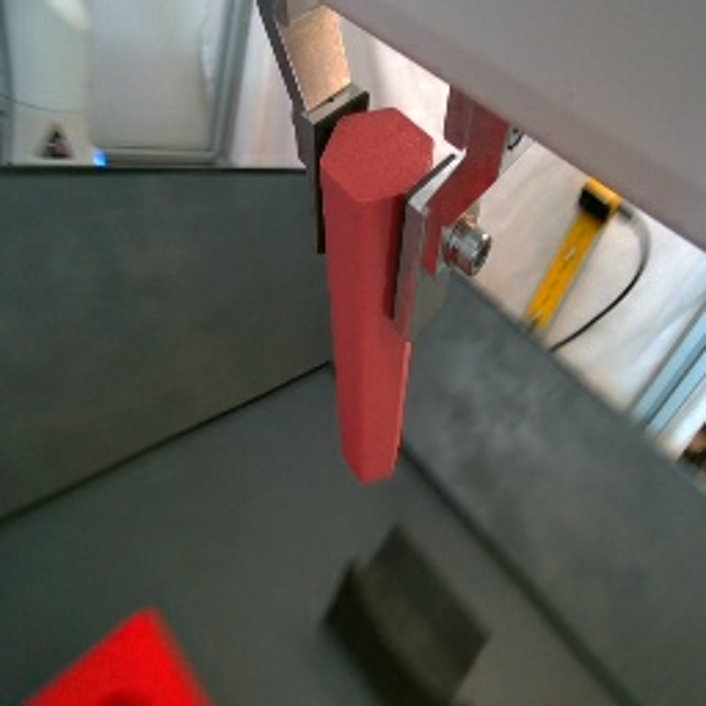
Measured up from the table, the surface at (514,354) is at 13 cm.
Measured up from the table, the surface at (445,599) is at 3 cm.
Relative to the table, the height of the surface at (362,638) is 3 cm.
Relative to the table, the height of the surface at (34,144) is 12 cm.
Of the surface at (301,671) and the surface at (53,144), the surface at (301,671) is lower.
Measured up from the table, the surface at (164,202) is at 15 cm.
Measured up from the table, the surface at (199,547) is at 0 cm.
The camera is 36 cm above the table.
